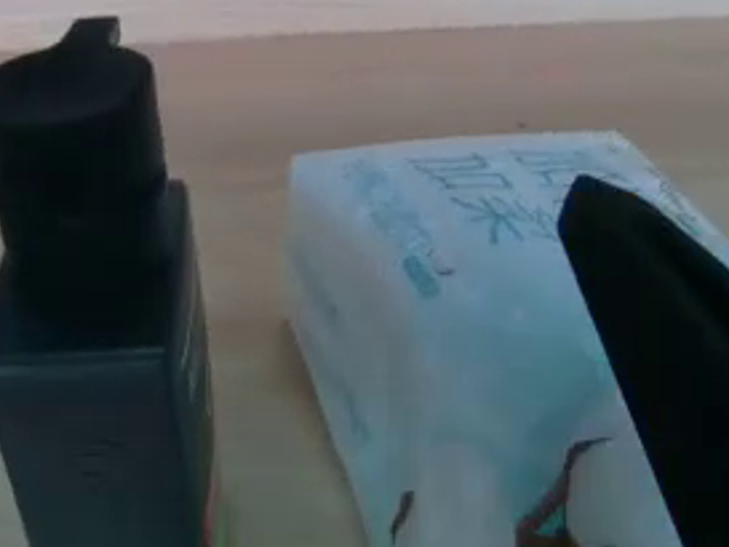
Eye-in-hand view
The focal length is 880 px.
am i right that pixel column 222, row 164 is further from camera than pixel column 305, row 470 yes
am i right that pixel column 311, row 540 is further from camera than pixel column 644, row 257 yes
Please give distance of pixel column 49, row 382 from pixel column 647, row 337. (in meters) Number only. 0.076
Could you estimate how far pixel column 49, row 382 is from the camera? (in meters) Number only. 0.115
please estimate depth for pixel column 33, row 334
(in meters) Number only. 0.115
From the camera, how far is pixel column 647, row 337? (in meters) Number only. 0.111
How distant is pixel column 33, row 334 from pixel column 311, row 540? (in meters) Number only. 0.123
